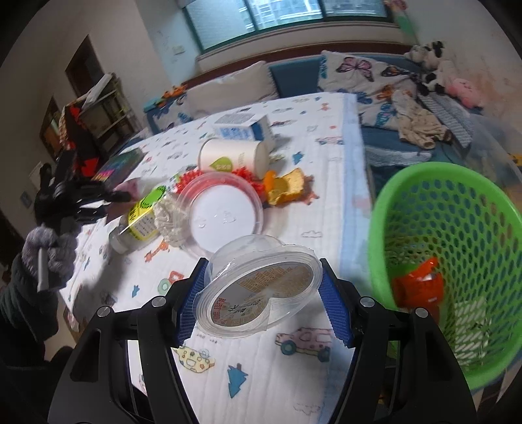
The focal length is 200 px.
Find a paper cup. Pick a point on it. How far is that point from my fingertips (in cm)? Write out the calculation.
Where the fingertips would meet: at (264, 265), depth ≈ 12.9 cm
Paper cup: at (218, 155), depth ≈ 25.8 cm
Ahead = object depth − fingertip depth = 25.8 − 12.9 = 12.9 cm
Right of the fingertips ≈ -6.0 cm
Down from the fingertips ≈ -11.0 cm
Straight-line distance = √(ahead² + right² + down²) = √(12.9² + (-6.0)² + (-11.0)²) = 18.0 cm
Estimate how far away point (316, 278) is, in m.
0.106
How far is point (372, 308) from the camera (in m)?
0.068
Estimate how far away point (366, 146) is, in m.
0.749
